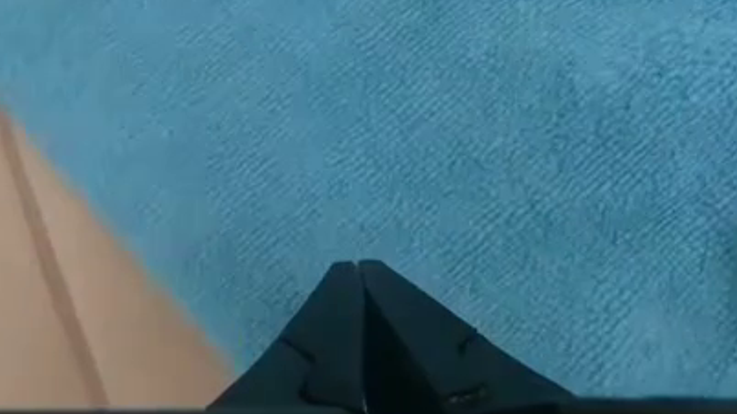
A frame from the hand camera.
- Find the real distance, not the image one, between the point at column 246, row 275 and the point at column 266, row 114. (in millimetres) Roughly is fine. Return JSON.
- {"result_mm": 34}
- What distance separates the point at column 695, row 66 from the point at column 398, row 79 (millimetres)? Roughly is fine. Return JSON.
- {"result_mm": 60}
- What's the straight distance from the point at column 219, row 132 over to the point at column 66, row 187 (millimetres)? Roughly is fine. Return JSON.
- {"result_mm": 35}
